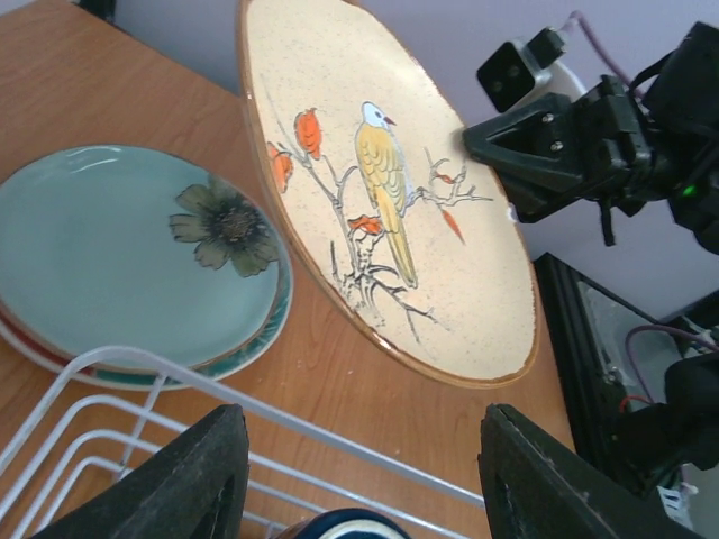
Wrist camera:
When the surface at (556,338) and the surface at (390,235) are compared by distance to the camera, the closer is the surface at (390,235).
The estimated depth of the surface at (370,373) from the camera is 393 mm.
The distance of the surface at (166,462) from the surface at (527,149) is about 298 mm.
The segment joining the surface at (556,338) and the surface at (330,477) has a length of 407 mm.
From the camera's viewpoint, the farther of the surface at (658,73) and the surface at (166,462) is the surface at (658,73).
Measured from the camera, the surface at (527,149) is 300 mm away.
